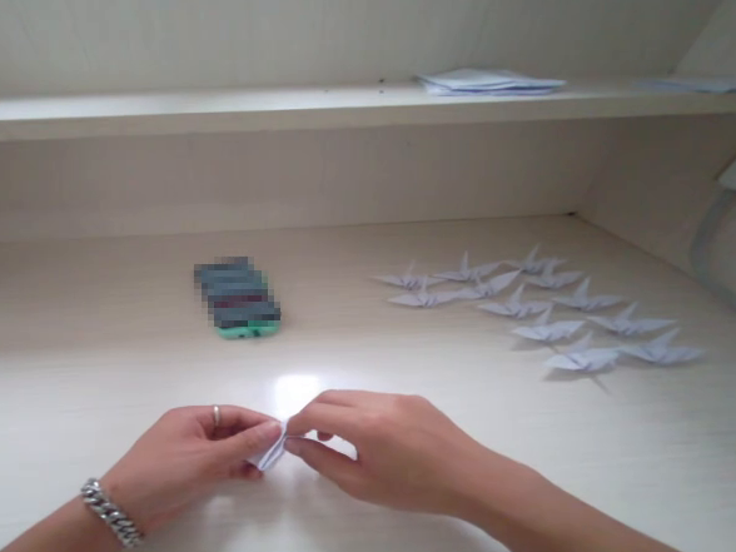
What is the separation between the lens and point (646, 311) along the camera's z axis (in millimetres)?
555

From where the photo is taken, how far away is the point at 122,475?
0.174 metres

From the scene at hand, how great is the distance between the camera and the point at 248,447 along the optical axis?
0.222 m

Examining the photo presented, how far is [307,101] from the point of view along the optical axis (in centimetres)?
42.6

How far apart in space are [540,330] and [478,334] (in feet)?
0.188

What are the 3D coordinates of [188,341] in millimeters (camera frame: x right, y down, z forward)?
(-189, 90, 382)

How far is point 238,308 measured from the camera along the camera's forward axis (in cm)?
40.6

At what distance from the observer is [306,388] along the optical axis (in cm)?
33.0

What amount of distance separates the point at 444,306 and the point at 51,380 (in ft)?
1.388

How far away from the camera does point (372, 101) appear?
0.435 meters

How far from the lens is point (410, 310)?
46.9 cm

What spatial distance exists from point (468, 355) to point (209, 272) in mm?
320

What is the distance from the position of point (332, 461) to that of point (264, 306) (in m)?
0.246

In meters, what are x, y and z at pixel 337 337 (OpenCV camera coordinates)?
(-0.033, 0.088, 0.417)

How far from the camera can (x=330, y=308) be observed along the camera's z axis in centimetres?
46.2

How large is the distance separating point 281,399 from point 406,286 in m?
0.261

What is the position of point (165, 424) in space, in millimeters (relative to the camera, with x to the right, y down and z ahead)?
(-131, 128, 220)
